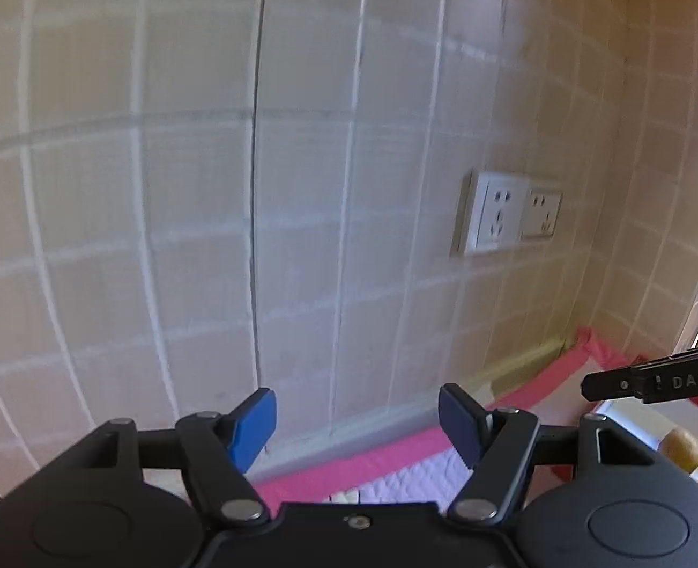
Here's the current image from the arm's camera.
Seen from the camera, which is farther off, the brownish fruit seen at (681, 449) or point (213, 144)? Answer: The brownish fruit seen at (681, 449).
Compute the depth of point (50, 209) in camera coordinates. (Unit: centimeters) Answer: That's 19.3 cm.
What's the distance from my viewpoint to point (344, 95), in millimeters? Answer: Somewhere near 263 mm.
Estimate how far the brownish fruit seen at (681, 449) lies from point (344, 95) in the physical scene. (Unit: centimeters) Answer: It comes to 52.9 cm.
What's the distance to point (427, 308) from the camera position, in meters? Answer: Estimated at 0.402 m.
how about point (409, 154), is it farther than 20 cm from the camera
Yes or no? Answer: yes
